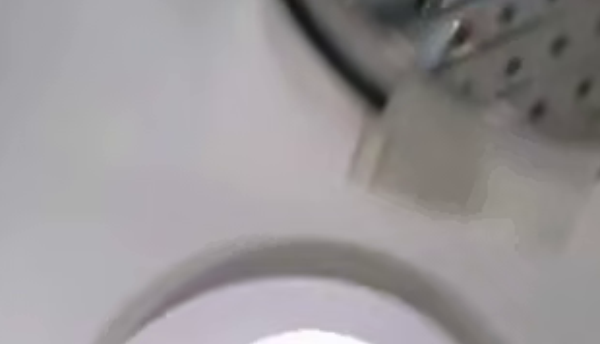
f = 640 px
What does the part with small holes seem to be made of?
It seems to be made of metal.
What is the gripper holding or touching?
Nothing that can be clearly seen
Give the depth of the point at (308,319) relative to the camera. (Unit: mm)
~418 mm
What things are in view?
Grey metal part with holes, dark curved edge, pale round object, pale surface
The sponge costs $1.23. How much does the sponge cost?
The sponge costs $1.23.
